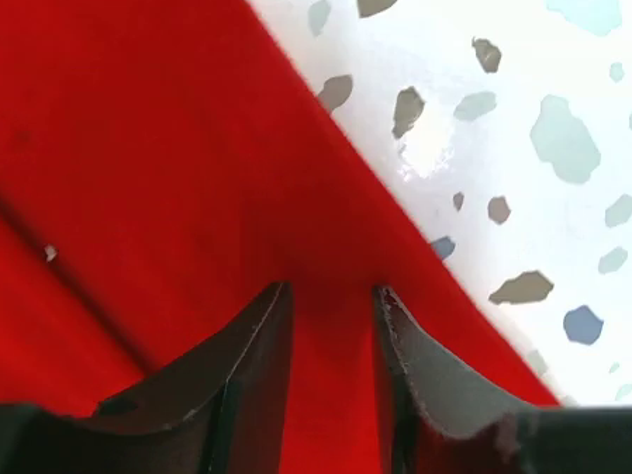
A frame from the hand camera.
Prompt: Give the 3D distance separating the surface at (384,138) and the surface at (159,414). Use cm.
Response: They're about 9.6 cm apart.

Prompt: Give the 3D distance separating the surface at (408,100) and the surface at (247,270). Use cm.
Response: They're about 6.5 cm apart.

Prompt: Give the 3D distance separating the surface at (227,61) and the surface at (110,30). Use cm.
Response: They're about 2.8 cm apart.

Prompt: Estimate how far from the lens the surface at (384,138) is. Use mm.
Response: I'd estimate 144 mm.

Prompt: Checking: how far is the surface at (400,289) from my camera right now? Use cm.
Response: The depth is 16.1 cm.

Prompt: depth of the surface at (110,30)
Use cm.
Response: About 13.1 cm from the camera.

